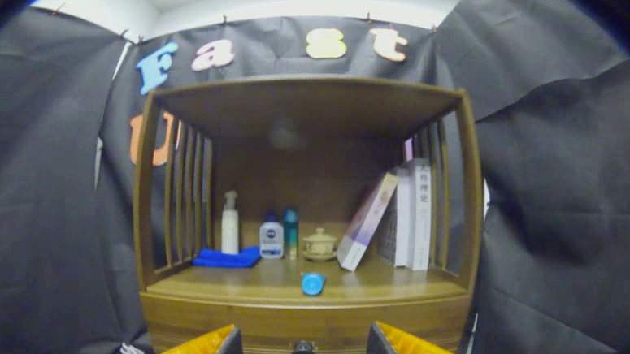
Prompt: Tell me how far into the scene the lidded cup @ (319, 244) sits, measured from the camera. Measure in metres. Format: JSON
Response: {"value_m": 0.600}

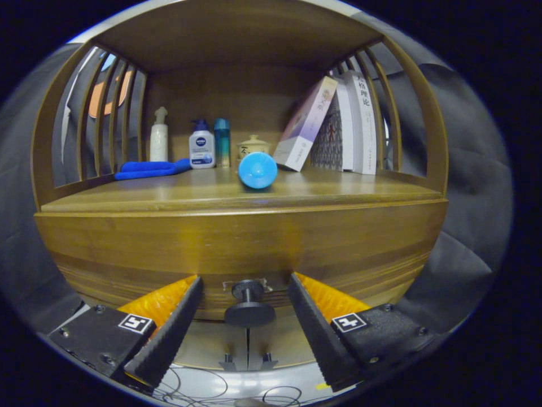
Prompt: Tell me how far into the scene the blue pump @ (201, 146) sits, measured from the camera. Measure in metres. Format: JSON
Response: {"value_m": 0.376}

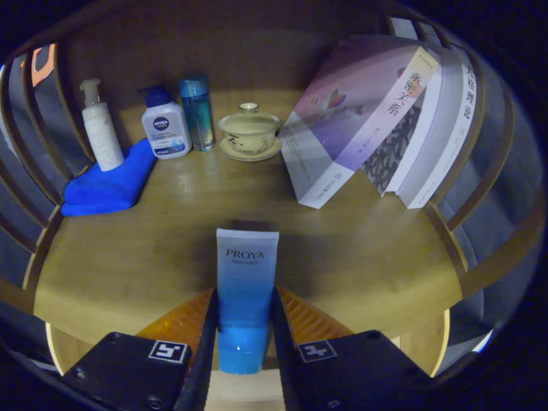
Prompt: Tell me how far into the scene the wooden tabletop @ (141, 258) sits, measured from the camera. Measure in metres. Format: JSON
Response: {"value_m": 0.162}

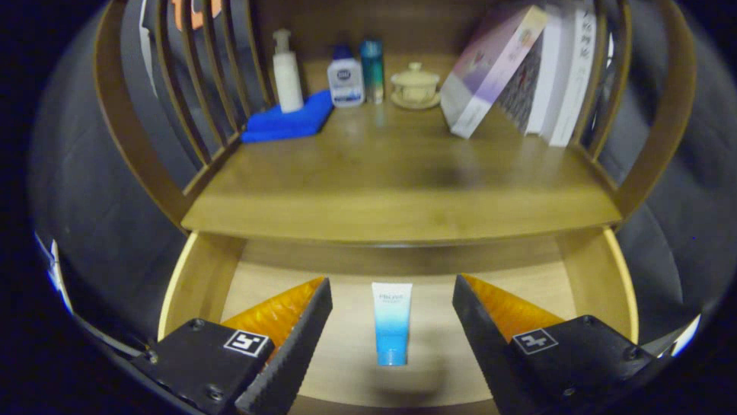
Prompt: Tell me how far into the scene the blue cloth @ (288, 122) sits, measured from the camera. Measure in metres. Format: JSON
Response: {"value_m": 0.345}

